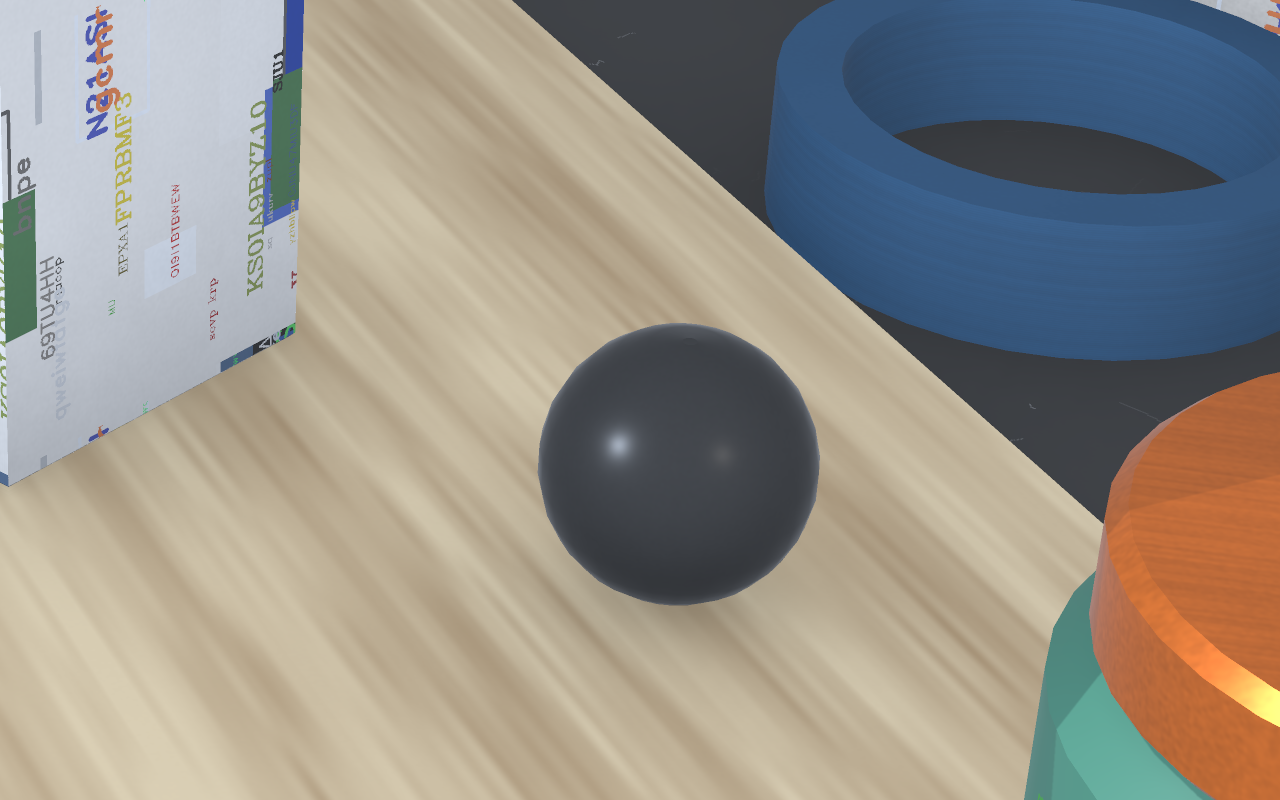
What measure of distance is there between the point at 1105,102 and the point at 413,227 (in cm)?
14.0

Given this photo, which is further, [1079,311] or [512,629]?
[1079,311]

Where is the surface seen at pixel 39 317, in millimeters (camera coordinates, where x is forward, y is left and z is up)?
(475, 81, 11)

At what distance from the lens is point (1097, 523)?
49.7 cm

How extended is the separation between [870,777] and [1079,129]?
22.0cm

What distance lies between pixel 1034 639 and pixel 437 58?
7.54 inches

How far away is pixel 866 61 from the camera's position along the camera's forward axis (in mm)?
608

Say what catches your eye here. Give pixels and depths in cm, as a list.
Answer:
- ball [678,464]: 44.7 cm

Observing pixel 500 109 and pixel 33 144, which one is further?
pixel 500 109

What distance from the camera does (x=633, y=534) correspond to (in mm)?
451

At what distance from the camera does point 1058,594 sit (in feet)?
1.574

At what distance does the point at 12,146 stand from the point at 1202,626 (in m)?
0.198

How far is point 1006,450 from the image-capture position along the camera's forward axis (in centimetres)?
51.2

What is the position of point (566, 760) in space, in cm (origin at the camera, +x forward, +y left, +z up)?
(43.9, 0.9, -4.5)

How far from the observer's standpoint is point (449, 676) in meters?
0.453

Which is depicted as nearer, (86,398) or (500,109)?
(86,398)

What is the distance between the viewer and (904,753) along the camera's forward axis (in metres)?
0.445

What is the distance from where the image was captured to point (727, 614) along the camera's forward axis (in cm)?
47.0
